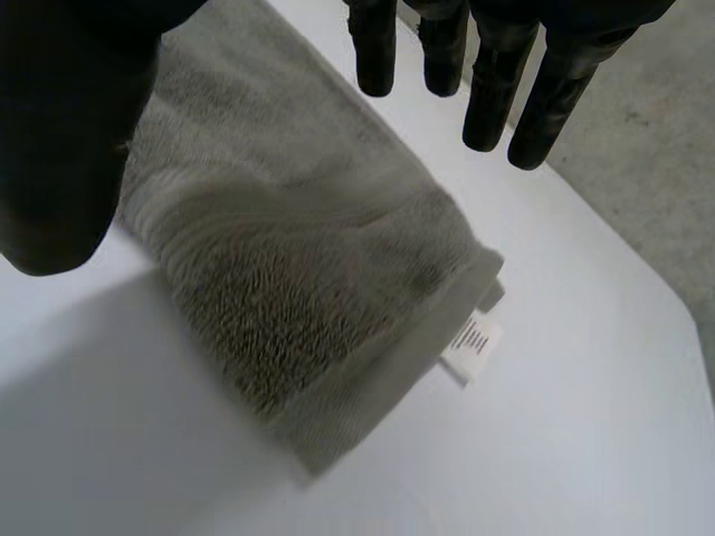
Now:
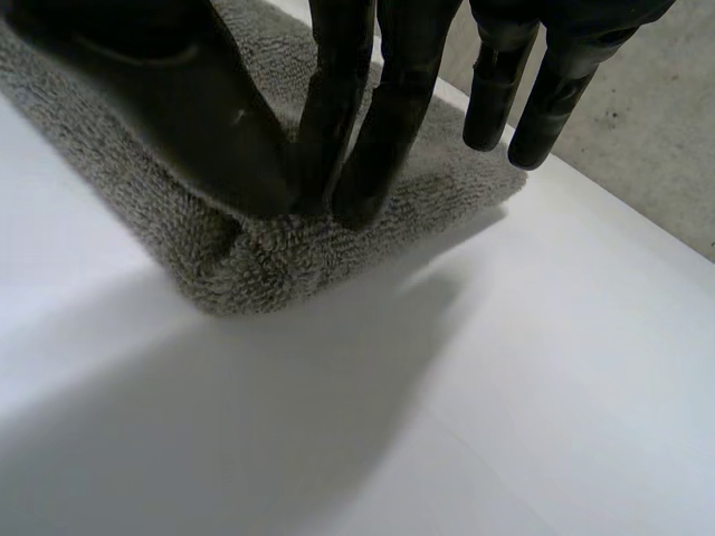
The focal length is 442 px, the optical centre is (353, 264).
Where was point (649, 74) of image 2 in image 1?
out of view
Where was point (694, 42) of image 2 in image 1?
out of view
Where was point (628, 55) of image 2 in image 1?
out of view
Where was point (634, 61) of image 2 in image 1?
out of view
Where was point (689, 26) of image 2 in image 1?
out of view
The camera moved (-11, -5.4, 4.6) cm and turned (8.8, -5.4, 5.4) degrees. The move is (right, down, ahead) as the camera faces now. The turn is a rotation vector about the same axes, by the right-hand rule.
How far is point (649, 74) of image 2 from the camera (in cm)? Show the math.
In image 1: out of view, so can't triangulate
Depth ~ 51.6 cm
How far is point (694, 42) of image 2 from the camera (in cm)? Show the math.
In image 1: out of view, so can't triangulate
Depth ~ 48.7 cm
